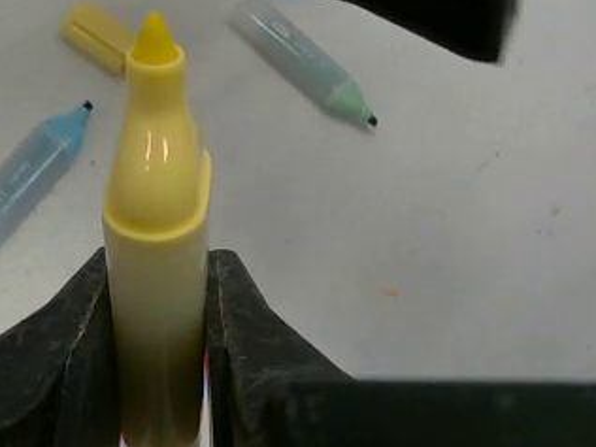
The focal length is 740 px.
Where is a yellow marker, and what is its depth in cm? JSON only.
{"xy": [157, 202], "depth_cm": 9.4}
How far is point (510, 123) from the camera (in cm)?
45.8
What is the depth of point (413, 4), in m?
0.22
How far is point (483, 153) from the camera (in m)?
0.44
